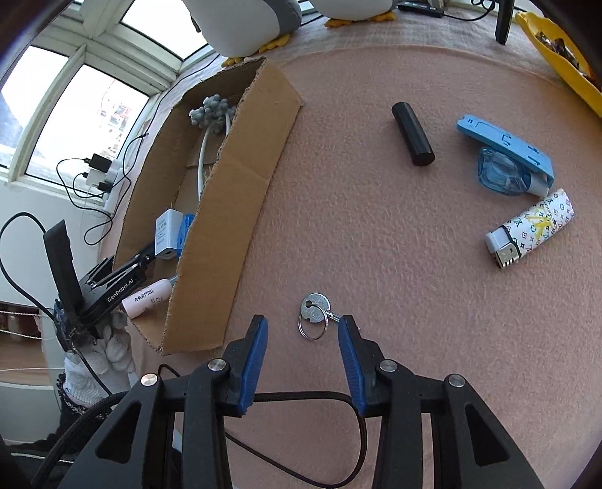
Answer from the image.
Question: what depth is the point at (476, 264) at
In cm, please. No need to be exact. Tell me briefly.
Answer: Around 11 centimetres.

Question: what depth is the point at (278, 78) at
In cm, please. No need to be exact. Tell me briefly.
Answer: Around 15 centimetres.

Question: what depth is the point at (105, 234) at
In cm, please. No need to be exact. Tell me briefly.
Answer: Around 45 centimetres.

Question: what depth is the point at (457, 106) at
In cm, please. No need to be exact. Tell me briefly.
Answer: Around 12 centimetres.

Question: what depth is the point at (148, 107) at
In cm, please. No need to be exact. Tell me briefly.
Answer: Around 48 centimetres.

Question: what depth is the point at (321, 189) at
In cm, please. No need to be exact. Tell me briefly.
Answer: Around 17 centimetres.

